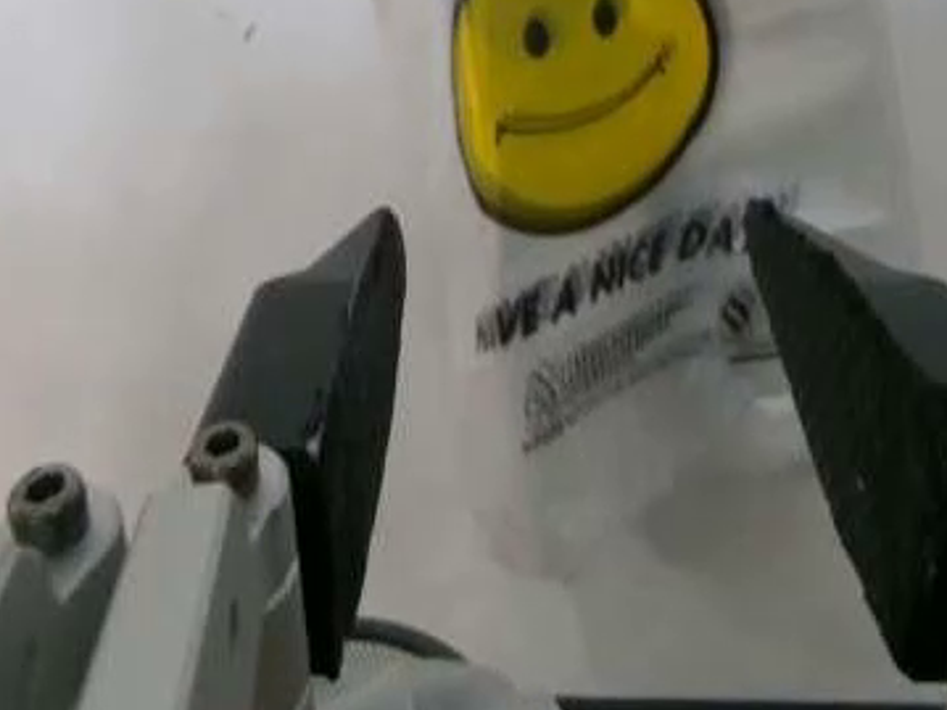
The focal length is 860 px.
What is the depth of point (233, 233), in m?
0.62
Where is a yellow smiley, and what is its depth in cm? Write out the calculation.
Pixel: (586, 43)
Edges: (455, 76), (713, 76)
Size in the image = 713 − 455 = 258 px
Physical size ≈ 13.8 cm
Distance = focal length × physical size ÷ size in the image = 860 × 13.8 ÷ 258 = 46.0 cm
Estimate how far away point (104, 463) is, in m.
0.75
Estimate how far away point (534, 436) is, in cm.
42.5
